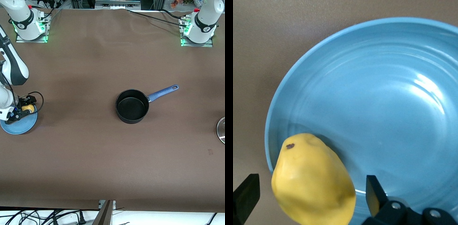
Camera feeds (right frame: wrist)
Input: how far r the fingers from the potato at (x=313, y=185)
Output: approx. 4.3 centimeters
